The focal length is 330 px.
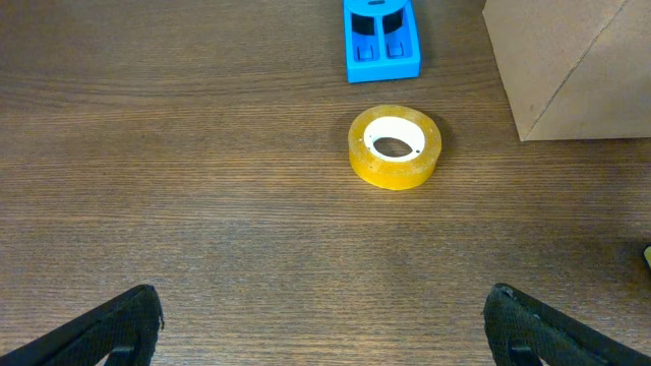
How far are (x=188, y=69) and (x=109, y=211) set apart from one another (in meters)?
0.134

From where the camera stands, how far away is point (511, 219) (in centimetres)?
19.1

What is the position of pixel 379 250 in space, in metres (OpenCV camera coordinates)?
(0.030, 0.038, 0.190)

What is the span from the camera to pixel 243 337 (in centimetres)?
17.6

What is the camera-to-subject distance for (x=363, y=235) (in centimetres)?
19.6

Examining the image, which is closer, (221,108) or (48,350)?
(48,350)

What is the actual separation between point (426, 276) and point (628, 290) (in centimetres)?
10.0

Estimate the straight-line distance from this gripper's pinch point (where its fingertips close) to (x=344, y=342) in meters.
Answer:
0.089

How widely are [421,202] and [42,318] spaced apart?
0.235 m

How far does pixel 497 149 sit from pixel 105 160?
0.277 m

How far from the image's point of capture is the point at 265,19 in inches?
11.90

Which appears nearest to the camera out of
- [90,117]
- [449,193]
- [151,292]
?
[151,292]

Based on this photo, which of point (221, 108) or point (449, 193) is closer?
point (449, 193)

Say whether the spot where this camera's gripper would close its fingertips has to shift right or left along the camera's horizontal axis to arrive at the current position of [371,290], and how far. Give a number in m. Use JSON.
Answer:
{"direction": "right", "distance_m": 0.025}

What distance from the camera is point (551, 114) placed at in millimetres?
188

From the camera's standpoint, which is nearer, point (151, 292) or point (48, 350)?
point (48, 350)

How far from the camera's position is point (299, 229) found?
202mm

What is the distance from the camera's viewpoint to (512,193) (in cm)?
19.8

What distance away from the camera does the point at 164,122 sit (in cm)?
25.4

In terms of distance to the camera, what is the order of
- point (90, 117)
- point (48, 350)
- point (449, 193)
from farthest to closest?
point (90, 117) → point (449, 193) → point (48, 350)

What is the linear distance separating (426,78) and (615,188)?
138 mm

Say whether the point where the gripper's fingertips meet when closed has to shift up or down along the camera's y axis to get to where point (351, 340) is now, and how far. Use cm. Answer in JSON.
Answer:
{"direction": "down", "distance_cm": 4.7}

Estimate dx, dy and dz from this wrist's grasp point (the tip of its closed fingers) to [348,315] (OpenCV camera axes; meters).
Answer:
(0.012, 0.036, 0.080)

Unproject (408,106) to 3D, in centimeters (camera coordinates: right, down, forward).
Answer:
(5.9, -5.6, 23.8)

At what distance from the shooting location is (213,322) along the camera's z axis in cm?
18.1

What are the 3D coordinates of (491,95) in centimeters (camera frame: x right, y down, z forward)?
(11.8, -6.4, 23.5)

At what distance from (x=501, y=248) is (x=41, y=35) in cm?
45.0
